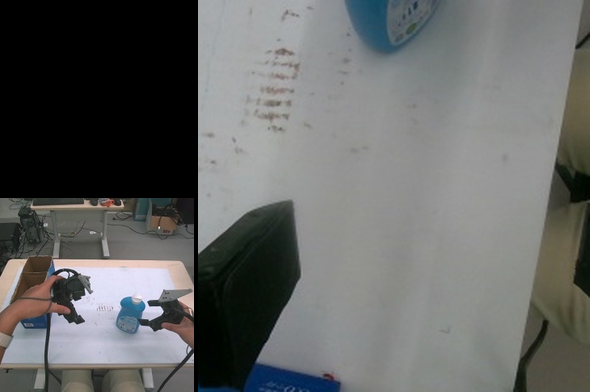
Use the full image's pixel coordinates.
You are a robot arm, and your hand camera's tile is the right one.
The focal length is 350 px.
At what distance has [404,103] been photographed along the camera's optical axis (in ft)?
0.973

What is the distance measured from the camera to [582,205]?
45.3 cm

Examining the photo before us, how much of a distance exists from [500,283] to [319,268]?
5.85 inches

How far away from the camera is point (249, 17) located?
310mm

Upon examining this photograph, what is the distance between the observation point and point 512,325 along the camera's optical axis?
11.07 inches

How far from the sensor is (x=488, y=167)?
0.289 metres

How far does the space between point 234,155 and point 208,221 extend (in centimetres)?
6.0

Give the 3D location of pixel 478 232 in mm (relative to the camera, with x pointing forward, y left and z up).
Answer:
(287, -69, -30)

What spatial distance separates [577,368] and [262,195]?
90.5 cm

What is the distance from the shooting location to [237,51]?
1.014 feet

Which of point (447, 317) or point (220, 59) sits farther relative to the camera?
point (220, 59)

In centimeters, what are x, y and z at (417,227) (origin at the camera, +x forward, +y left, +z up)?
(29.0, -2.0, -2.6)

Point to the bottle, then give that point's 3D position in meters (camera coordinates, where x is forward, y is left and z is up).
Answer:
(390, 22), at (0.248, 0.003, 0.123)

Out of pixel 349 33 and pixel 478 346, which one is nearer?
pixel 478 346

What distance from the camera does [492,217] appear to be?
287 millimetres

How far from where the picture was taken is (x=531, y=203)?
0.285 meters

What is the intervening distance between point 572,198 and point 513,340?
29.9 cm

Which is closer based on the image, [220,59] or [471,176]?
[471,176]
